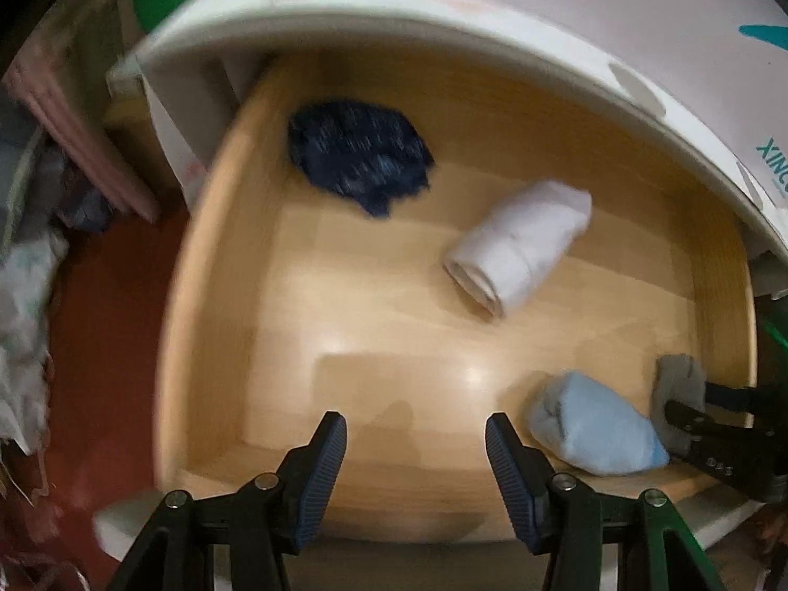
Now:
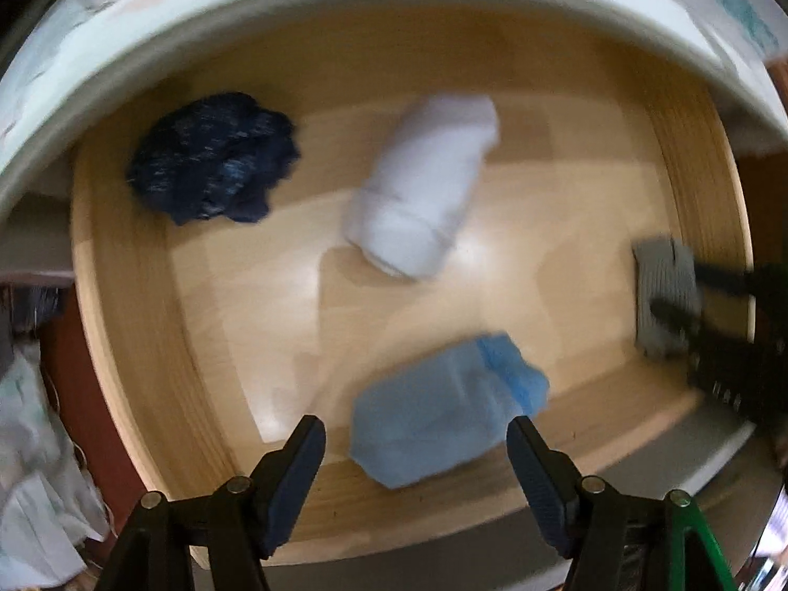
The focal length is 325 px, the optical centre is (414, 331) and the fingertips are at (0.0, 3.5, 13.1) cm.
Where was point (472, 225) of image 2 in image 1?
[539, 297]
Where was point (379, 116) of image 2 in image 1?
[496, 186]
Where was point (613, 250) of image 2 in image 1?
[642, 356]
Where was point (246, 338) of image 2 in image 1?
[319, 309]
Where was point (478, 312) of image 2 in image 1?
[525, 365]
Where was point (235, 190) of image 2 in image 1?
[379, 182]
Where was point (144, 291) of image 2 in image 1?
[258, 222]
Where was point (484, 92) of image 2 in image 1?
[586, 190]
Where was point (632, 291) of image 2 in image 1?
[650, 392]
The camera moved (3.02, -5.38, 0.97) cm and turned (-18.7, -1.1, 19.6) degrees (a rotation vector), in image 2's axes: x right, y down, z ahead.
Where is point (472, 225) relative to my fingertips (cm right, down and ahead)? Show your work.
Same point in image 1: (539, 297)
Lens distortion: small
Corrected for the turn = (539, 297) rotated by (18.7, 1.1, -19.6) degrees = (521, 134)
Shift in y = 134 - 225 = -91 px
Pixels from centre = 134 - 331 = -197 px
Depth = (focal length × move down - pixels from centre × move ahead) / shift = (325 × (-5.38) - (-197) × 0.97) / (-91) = (-1748.5 - (-191.09)) / (-91) = -1557.41 / (-91) = 17.1 cm
Right of the camera ≈ 3.2 cm
Down from the camera ≈ -5.8 cm
From the fingertips = (right, down, depth) - fingertips = (3.2, -5.8, 17.1) - (0.0, 3.5, 13.1) = (3.2, -9.3, 4.0) cm
Would closing now pinch that exact spot? no
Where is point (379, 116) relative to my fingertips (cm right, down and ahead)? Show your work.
Same point in image 1: (496, 186)
Lens distortion: too large to triangulate
Depth by eye ≈ 14.9 cm
Right of the camera ≈ -1.9 cm
Down from the camera ≈ -11.8 cm
From the fingertips = (right, down, depth) - fingertips = (-1.9, -11.8, 14.9) - (0.0, 3.5, 13.1) = (-1.9, -15.3, 1.8) cm
Would closing now pinch that exact spot? no
